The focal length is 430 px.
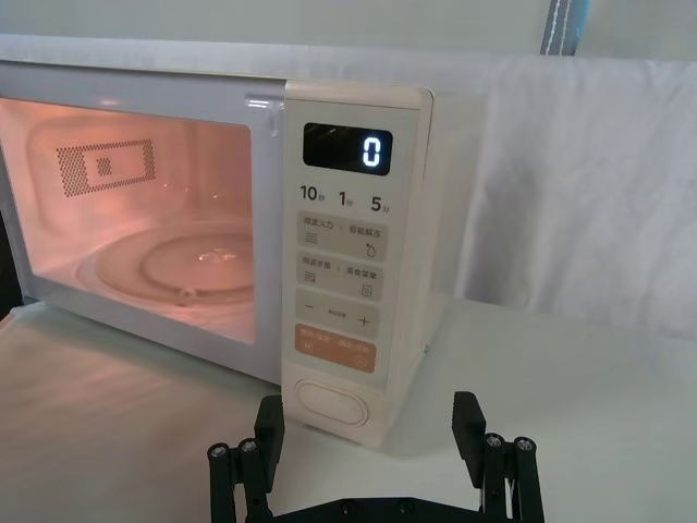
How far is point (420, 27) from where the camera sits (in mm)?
735

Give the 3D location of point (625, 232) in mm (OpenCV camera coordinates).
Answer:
(370, -42, 566)

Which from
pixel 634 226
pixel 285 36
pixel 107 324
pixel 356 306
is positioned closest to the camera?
pixel 356 306

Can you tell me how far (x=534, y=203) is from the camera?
0.589m

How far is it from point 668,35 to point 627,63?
0.589 ft

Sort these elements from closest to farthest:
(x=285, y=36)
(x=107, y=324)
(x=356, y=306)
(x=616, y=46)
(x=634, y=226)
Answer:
1. (x=356, y=306)
2. (x=107, y=324)
3. (x=634, y=226)
4. (x=616, y=46)
5. (x=285, y=36)

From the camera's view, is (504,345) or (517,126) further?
(517,126)

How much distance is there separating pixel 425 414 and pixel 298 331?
0.466 ft

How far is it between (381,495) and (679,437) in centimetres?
26.6

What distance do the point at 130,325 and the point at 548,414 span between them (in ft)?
1.305

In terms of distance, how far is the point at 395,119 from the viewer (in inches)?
8.97

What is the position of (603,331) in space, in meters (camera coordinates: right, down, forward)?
(0.309, 0.081, 0.513)

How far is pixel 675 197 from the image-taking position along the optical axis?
1.766 feet

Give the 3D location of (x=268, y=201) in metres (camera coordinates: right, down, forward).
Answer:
(-0.052, -0.041, 0.282)

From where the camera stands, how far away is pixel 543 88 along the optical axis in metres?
0.543

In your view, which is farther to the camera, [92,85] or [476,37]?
[476,37]

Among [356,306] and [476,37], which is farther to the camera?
[476,37]

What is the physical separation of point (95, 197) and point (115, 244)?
0.204 feet

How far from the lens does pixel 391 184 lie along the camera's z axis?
240mm

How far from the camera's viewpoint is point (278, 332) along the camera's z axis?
12.81 inches

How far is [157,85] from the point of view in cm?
27.5

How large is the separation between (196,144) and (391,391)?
485 mm

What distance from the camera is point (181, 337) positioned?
386mm
